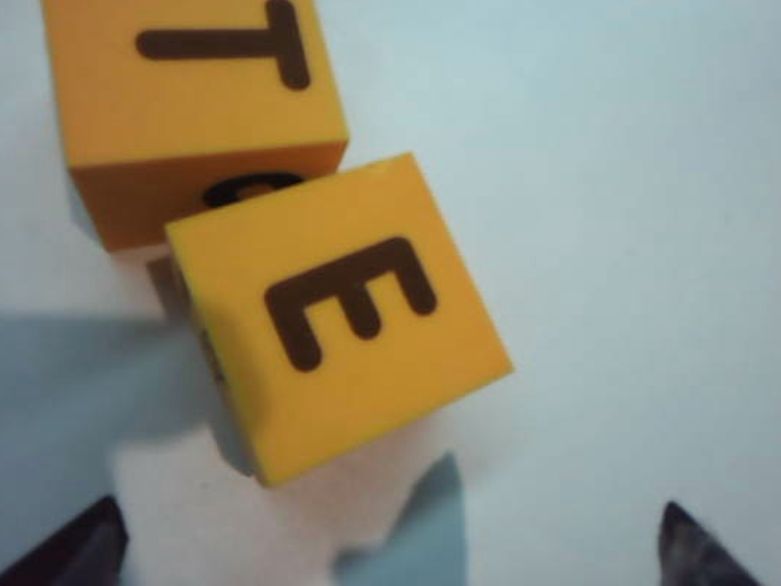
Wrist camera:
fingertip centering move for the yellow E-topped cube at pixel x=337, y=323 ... 1.2 cm left, then 1.0 cm up.
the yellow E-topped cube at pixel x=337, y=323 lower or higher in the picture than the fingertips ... Higher.
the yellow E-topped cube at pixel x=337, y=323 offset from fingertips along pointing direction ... 3.5 cm.
